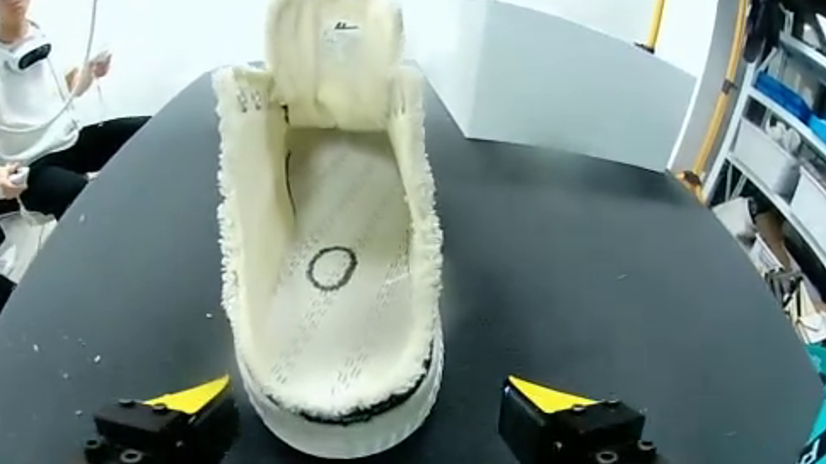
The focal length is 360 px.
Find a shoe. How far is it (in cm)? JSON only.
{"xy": [330, 236], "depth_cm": 19.1}
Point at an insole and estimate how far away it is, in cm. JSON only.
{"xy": [342, 304], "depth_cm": 15.5}
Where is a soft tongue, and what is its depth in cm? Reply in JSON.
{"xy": [333, 40], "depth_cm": 18.0}
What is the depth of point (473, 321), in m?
0.167
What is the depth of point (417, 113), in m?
0.129
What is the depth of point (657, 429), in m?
0.116
